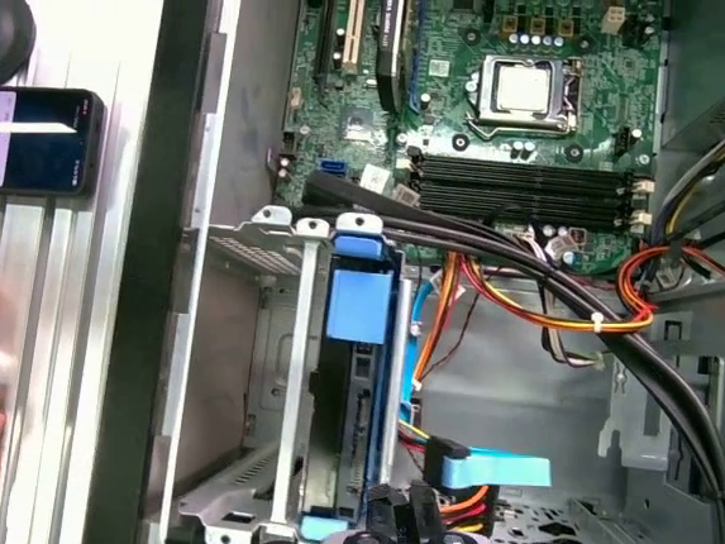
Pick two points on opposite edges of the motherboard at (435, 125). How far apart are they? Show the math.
True size ≈ 24.4 cm
Edges: (286, 116), (655, 139)
Size in pixels = √((655 - 286)² + (139 - 116)²) = 370 px
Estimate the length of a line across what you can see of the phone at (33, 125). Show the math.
True size ≈ 7.8 cm
Edges: (31, 194), (35, 89)
Size in pixels = √((35 - 31)² + (194 - 89)²) = 105 px
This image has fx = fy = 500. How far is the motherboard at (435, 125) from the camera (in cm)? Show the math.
Distance from the camera = focal length · true size / size in pixels = 500 · 24.4 / 370 = 33.0 cm
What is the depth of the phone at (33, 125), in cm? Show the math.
Distance from the camera = focal length · true size / size in pixels = 500 · 7.8 / 105 = 37.1 cm
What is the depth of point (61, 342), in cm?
36.2
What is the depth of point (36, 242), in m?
0.37
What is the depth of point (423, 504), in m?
0.13
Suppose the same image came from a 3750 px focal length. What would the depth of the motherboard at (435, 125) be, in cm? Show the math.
Distance from the camera = focal length · true size / size in pixels = 3750 · 24.4 / 370 = 247.3 cm
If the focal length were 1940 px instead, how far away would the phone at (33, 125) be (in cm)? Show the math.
Distance from the camera = focal length · true size / size in pixels = 1940 · 7.8 / 105 = 144.1 cm
